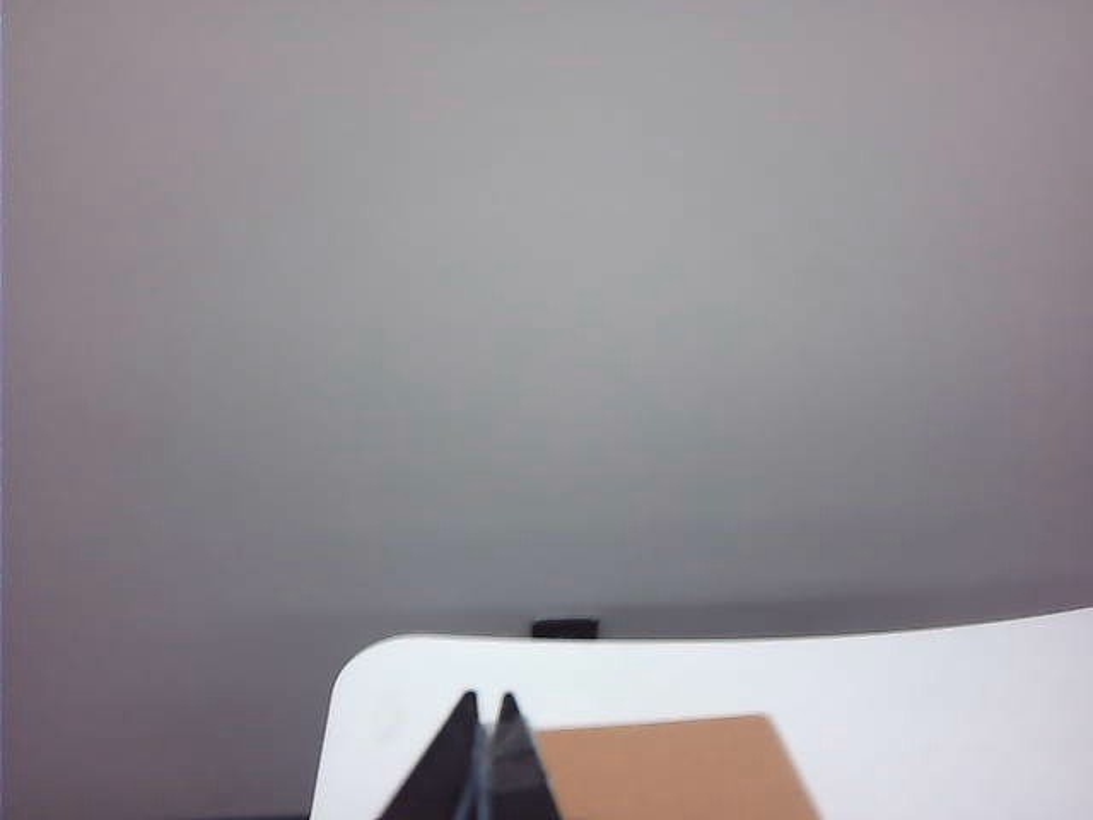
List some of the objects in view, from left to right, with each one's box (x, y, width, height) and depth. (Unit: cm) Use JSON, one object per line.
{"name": "black plastic part", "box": [531, 618, 68, 21], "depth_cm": 100.9}
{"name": "brown cardboard box", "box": [538, 716, 280, 104], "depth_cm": 46.9}

